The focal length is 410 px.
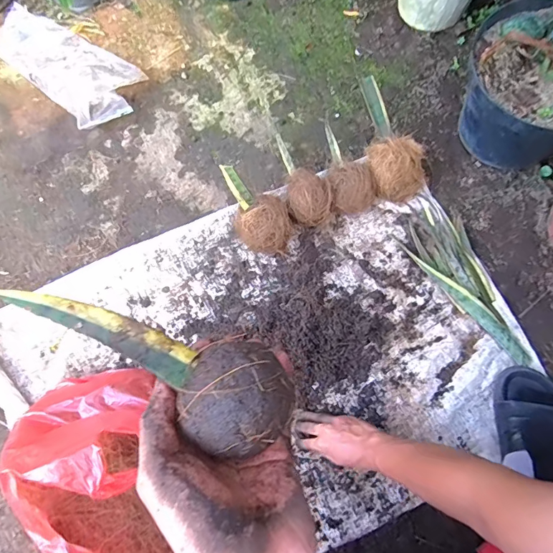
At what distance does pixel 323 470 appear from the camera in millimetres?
693

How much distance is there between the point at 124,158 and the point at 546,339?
0.905 m

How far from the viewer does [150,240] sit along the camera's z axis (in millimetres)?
813

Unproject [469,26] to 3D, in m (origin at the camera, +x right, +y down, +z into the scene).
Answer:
(0.449, -0.582, 0.949)

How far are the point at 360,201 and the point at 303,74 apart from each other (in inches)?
14.68

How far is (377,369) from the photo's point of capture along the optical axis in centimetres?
73.1

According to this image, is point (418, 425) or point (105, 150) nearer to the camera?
point (418, 425)

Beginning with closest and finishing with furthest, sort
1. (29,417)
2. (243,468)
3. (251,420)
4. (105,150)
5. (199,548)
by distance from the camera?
(199,548), (251,420), (243,468), (29,417), (105,150)

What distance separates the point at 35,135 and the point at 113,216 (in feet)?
0.924

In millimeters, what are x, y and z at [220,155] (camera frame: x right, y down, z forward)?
(-121, -260, 875)

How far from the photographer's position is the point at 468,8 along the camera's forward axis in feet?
3.097

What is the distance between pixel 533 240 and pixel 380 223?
0.306 m

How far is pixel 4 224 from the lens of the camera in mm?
849

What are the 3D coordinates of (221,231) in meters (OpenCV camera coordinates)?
(-0.109, -0.090, 0.810)

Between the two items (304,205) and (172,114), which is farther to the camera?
(172,114)

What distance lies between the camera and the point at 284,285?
775mm

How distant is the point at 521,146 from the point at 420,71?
1.053ft

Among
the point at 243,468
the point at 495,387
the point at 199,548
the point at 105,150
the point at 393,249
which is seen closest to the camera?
the point at 199,548

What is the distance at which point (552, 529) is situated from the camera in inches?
12.35

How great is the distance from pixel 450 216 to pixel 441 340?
25.0cm

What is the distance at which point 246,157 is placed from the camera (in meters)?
0.873

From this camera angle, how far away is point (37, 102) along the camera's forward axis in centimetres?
93.0

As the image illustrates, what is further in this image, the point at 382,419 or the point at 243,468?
the point at 382,419
